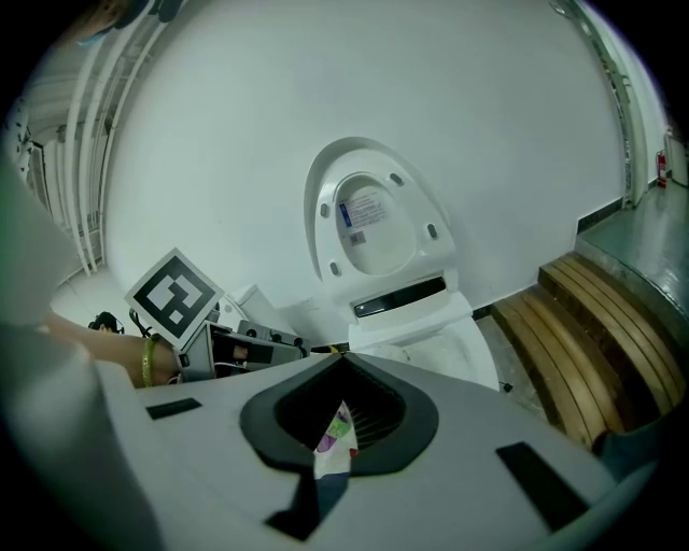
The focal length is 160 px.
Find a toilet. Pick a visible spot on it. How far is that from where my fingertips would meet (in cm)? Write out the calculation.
Where the fingertips would meet: pixel (333, 350), depth ≈ 10.7 cm
Toilet: pixel (381, 245), depth ≈ 51.7 cm
Forward = object depth - fingertip depth = 51.7 - 10.7 = 41.0 cm
Right of the fingertips ≈ 13.1 cm
Down from the fingertips ≈ -14.7 cm
Straight-line distance = √(forward² + right² + down²) = √(41.0² + 13.1² + (-14.7)²) = 45.5 cm
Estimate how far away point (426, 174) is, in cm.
48.9
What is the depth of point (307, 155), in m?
0.511
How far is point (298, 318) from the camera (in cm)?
92.5
